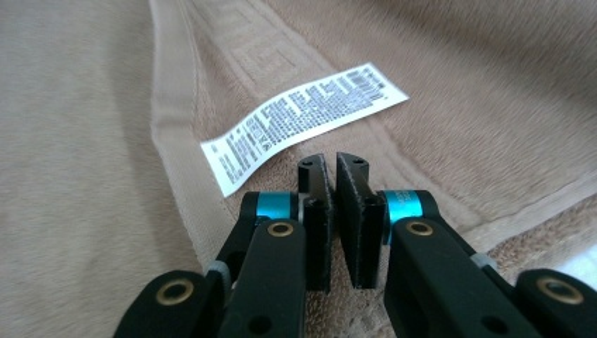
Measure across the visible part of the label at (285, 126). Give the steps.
Actual span ≈ 11.5 cm
Opposite edges: (211, 167), (383, 74)
Apparent span = √((383 − 211)² + (167 − 74)²) = 196 px
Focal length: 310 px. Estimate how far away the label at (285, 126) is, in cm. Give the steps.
Depth = focal length × actual span / apparent span = 310 × 11.5 / 196 = 18.2 cm
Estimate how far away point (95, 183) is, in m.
0.150
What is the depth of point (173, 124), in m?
0.171
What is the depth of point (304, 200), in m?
0.086
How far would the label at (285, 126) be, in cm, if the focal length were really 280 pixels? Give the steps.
Depth = focal length × actual span / apparent span = 280 × 11.5 / 196 = 16.4 cm
